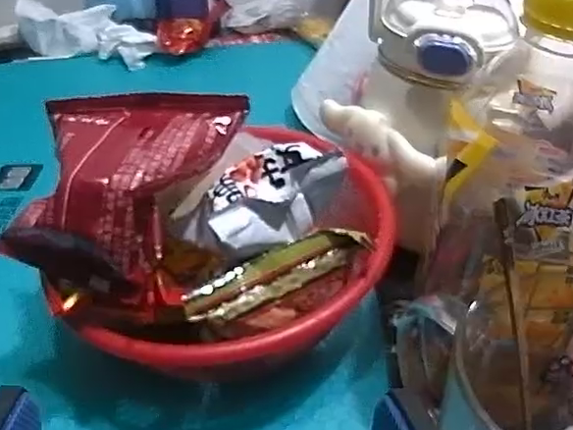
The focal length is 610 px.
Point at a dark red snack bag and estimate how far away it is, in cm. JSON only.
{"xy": [97, 237], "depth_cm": 22.6}
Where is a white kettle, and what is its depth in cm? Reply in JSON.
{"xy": [441, 25], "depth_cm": 27.1}
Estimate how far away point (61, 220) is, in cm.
22.9
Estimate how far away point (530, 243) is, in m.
0.189
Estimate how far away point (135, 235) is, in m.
0.226
